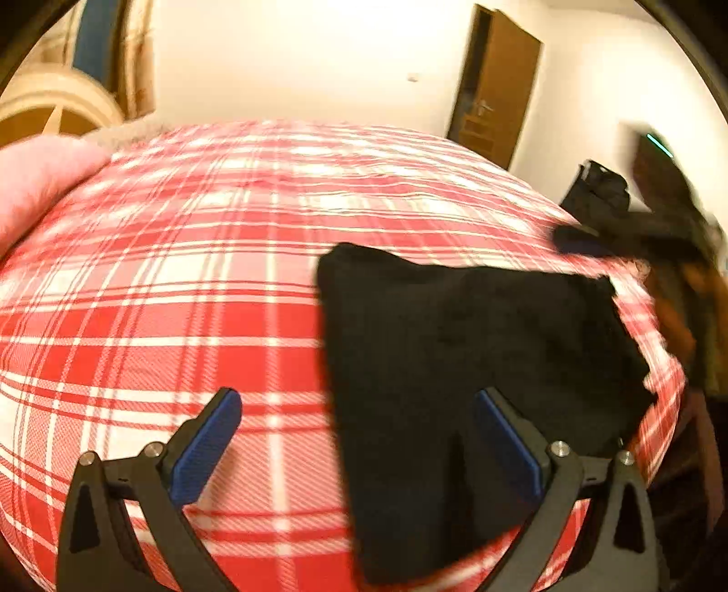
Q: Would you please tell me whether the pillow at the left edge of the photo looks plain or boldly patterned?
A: The pillow looks plain, with no bold pattern on it.
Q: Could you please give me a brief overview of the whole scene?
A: The photo shows a bedroom with a bed in the foreground and a piece of dark fabric lying on it. Behind the bed are pale walls, a brown wooden door standing ajar and some curtains. Gripper jaws with blue pads reach in from the bottom, and another dark, blurry device appears on the right.
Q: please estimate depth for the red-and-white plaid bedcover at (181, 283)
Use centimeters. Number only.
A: 20.0
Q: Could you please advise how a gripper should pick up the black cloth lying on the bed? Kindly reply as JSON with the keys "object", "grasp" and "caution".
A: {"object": "black cloth", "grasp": "pinch a raised fold or an edge of the fabric and lift slowly", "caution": "avoid catching the bedcover underneath along with it"}
